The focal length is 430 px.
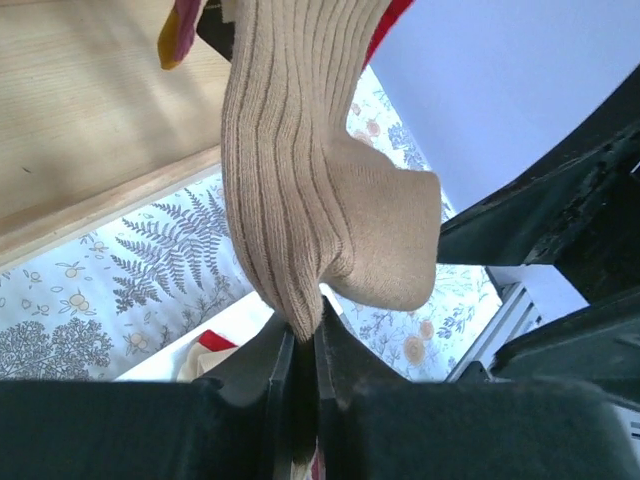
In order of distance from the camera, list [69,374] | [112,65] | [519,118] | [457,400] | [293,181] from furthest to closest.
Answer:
[519,118]
[112,65]
[69,374]
[293,181]
[457,400]

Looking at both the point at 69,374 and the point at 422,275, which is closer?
the point at 422,275

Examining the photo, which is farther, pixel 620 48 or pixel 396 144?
pixel 396 144

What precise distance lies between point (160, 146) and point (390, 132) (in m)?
0.37

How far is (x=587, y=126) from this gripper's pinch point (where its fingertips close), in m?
0.12

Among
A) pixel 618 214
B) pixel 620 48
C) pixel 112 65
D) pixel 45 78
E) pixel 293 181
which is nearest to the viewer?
pixel 293 181

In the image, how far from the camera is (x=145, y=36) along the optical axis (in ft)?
1.53

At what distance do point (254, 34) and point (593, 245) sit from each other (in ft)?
0.53

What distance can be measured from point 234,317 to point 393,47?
0.55m

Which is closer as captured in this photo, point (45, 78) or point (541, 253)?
point (541, 253)

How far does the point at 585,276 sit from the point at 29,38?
1.586 feet

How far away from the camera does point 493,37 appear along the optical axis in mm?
635

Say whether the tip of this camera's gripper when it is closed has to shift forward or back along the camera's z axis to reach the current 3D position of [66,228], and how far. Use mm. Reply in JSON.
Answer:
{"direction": "forward", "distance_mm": 184}

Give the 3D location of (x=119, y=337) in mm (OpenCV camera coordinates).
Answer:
(-177, 86, 373)

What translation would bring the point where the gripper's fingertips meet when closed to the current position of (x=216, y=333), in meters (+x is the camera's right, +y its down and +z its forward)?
(-0.096, 0.071, 0.267)

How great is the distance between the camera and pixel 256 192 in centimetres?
11.1

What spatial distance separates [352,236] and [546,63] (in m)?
0.63

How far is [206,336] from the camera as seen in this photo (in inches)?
15.97

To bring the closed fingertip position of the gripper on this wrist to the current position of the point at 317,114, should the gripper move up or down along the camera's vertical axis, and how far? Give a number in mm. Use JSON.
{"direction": "up", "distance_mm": 57}

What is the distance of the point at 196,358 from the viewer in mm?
391

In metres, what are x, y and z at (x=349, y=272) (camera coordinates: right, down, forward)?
(0.008, 0.009, 0.116)

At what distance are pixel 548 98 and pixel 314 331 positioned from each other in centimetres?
65.6

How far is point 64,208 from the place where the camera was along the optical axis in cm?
36.9

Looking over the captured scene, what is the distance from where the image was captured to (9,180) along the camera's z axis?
1.158 ft

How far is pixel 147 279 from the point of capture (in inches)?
15.77

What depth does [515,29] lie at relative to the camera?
61.2 cm

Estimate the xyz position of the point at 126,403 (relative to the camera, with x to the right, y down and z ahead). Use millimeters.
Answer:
(-15, 12, 32)
